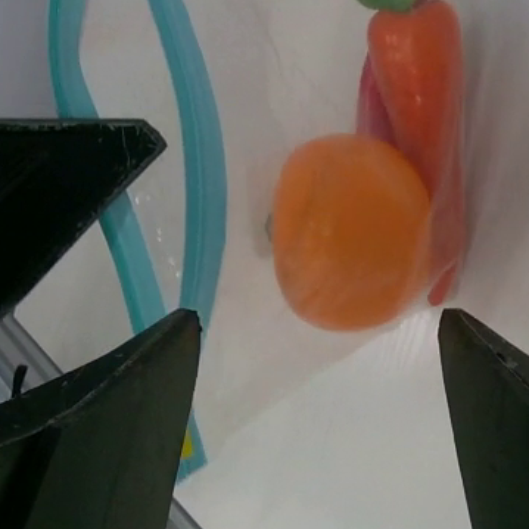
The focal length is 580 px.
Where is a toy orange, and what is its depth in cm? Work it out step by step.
Location: (351, 199)
Endpoints: (350, 134), (350, 329)
Size in pixels = 329 − 134 = 195 px
Actual size ≈ 8.2 cm
Distance = focal length × actual size ÷ size in pixels = 580 × 8.2 ÷ 195 = 24.4 cm
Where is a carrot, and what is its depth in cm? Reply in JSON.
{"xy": [416, 47], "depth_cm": 24.6}
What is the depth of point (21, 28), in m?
0.631
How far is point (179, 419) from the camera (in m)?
0.128
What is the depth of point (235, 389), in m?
0.400
